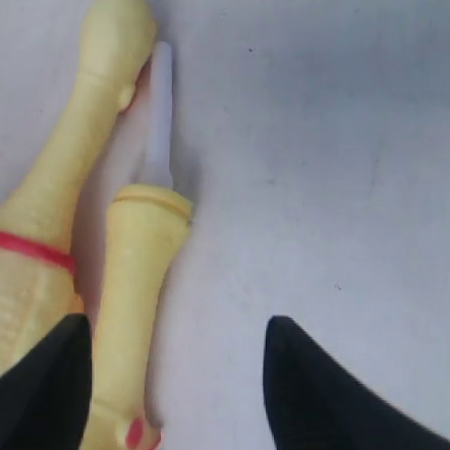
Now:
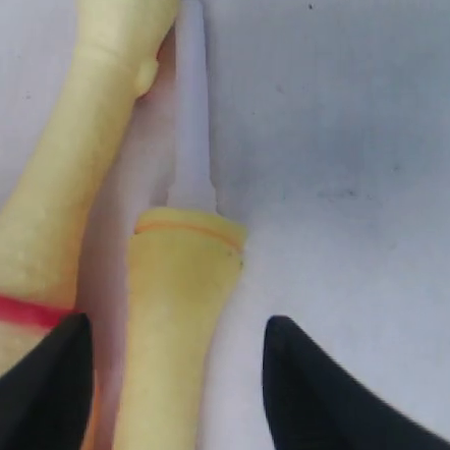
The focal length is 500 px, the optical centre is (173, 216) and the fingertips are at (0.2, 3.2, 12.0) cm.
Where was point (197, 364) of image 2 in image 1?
[153, 295]
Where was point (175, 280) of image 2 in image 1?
[141, 235]
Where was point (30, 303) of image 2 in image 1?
[39, 244]
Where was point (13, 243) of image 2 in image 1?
[28, 205]
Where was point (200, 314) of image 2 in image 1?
[157, 262]
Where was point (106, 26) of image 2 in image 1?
[99, 61]
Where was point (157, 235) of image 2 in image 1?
[130, 204]
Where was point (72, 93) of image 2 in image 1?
[73, 105]
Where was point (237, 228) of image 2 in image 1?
[186, 202]
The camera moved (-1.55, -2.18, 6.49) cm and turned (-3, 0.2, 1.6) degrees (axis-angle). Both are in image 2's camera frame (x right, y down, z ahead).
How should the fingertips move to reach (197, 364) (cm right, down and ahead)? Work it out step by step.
Match in image 1: (153, 295)
Lens distortion: small
Corrected for the turn = (153, 295) rotated by (3, -0.2, -1.6) degrees = (153, 269)
Shift in y = 269 - 364 = -95 px
Pixels from centre = 269 - 216 = 53 px
Depth = (focal length * move down - pixels from centre * move ahead) / shift = (500 * (-2.18) - 53 * 6.49) / (-95) = (-1090 - 343.97) / (-95) = -1433.97 / (-95) = 15.1 cm
Right of the camera = (x - centre x) * depth / focal length = (197 - 173) * 15.1 / 500 = 0.7 cm
Down from the camera = (y - centre y) * depth / focal length = (364 - 216) * 15.1 / 500 = 4.5 cm
From the fingertips = (right, down, depth) - fingertips = (0.7, 4.5, 15.1) - (0.2, 3.2, 12.0) = (0.5, 1.3, 3.1) cm
Is that point where the fingertips would close? no
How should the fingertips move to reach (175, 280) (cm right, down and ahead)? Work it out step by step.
Match in image 1: (141, 235)
Lens distortion: small
Corrected for the turn = (141, 235) rotated by (3, -0.2, -1.6) degrees = (139, 210)
Shift in y = 210 - 280 = -70 px
Pixels from centre = 210 - 216 = -6 px
Depth = (focal length * move down - pixels from centre * move ahead) / shift = (500 * (-2.18) - (-6) * 6.49) / (-70) = (-1090 - (-38.94)) / (-70) = -1051.06 / (-70) = 15.0 cm
Right of the camera = (x - centre x) * depth / focal length = (175 - 173) * 15.0 / 500 = 0.1 cm
Down from the camera = (y - centre y) * depth / focal length = (280 - 216) * 15.0 / 500 = 1.9 cm
From the fingertips = (right, down, depth) - fingertips = (0.1, 1.9, 15.0) - (0.2, 3.2, 12.0) = (-0.1, -1.3, 3.0) cm
Is that point where the fingertips would close? no
